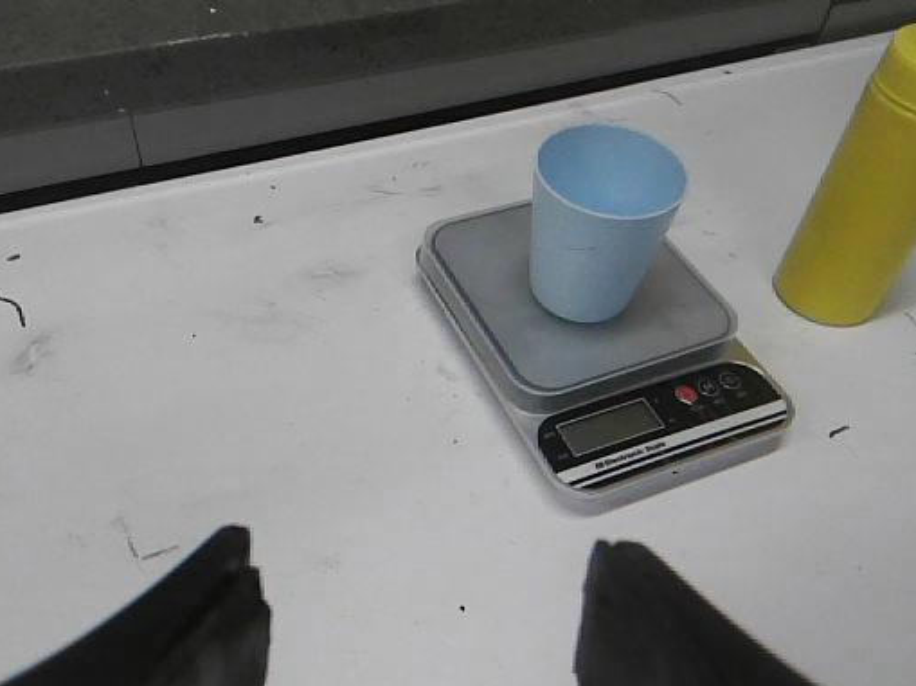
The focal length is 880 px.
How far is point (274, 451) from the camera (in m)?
0.458
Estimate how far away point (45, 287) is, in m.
0.523
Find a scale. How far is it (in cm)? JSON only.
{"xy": [630, 406], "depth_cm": 46.5}
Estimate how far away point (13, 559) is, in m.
0.408
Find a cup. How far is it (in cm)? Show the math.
Location: (607, 180)
Edges: (602, 319), (612, 126)
Apparent size = √((612 − 602)² + (319 − 126)²) = 193 px
Physical size ≈ 9.9 cm
Distance from the camera = focal length × physical size / apparent size = 880 × 9.9 / 193 = 45.1 cm
